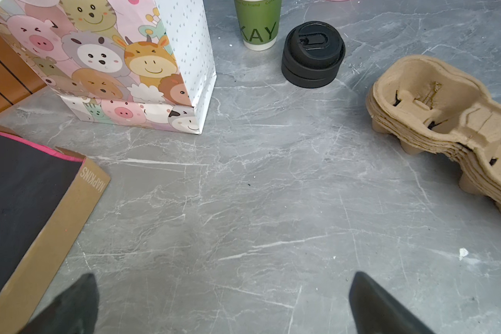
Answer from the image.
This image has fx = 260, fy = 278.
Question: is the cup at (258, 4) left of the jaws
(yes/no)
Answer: No.

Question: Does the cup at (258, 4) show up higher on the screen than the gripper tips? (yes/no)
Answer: Yes.

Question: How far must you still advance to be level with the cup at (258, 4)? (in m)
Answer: About 0.369 meters.

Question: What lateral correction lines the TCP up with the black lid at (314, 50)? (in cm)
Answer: 12.9 centimeters right.

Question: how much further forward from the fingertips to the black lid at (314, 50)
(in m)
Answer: About 0.326 meters.

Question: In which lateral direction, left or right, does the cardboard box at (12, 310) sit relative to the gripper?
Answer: Left.

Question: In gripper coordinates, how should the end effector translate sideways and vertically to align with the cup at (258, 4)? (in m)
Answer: 0.049 meters right and 0.084 meters up.

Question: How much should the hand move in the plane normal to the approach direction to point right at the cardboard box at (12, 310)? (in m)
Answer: 0.212 meters left and 0.169 meters down.

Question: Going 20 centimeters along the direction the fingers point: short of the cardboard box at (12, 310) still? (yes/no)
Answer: No.

